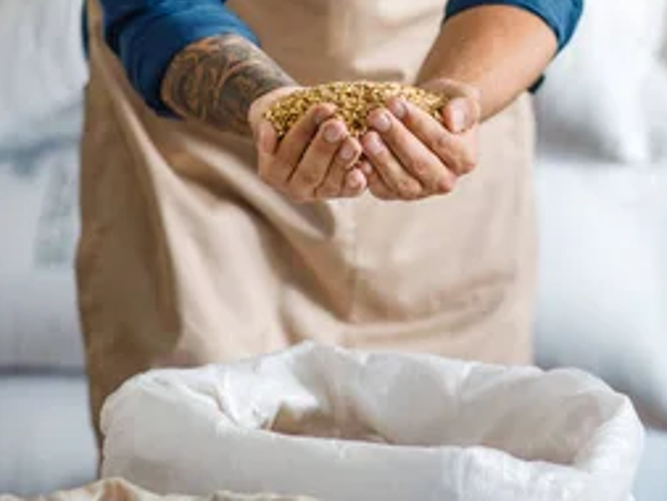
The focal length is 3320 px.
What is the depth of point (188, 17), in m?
2.889
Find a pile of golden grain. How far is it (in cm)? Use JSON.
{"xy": [349, 104], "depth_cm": 271.4}
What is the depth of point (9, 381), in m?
3.777
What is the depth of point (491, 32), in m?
2.904
